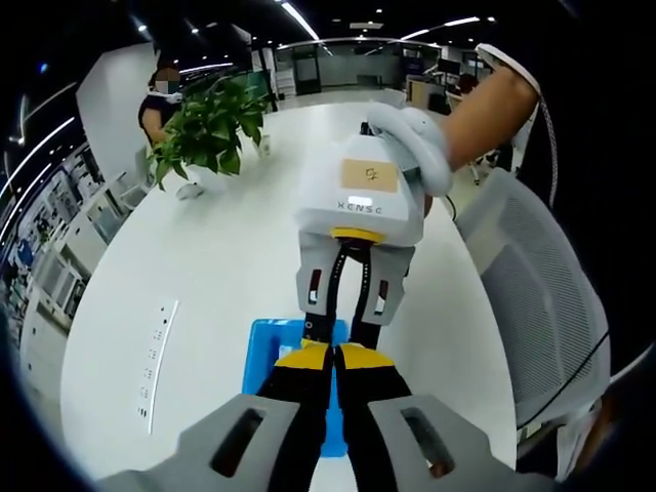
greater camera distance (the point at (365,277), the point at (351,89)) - The point at (351,89)
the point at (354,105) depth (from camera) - 1.332 m
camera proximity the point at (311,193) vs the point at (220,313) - The point at (311,193)
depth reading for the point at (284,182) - 0.587 m
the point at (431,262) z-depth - 0.354 m
